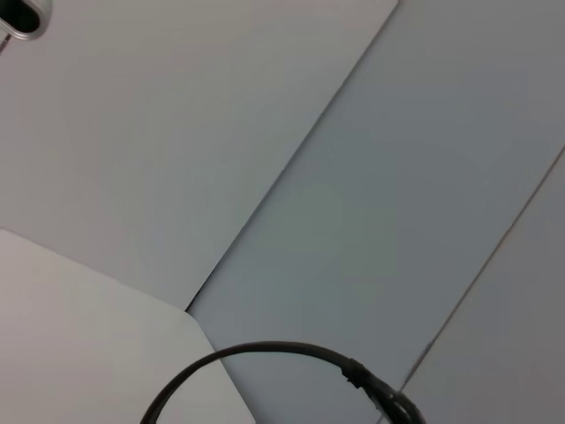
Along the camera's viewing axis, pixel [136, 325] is 672 mm out.
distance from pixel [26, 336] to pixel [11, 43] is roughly 349 mm
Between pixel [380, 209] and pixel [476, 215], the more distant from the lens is pixel [380, 209].
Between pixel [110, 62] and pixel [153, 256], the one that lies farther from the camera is pixel [153, 256].
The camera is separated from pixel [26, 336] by 491 mm.
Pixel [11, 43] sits 628 mm from the camera.
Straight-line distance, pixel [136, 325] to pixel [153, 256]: 148 mm.
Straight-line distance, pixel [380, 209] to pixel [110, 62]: 387 mm.
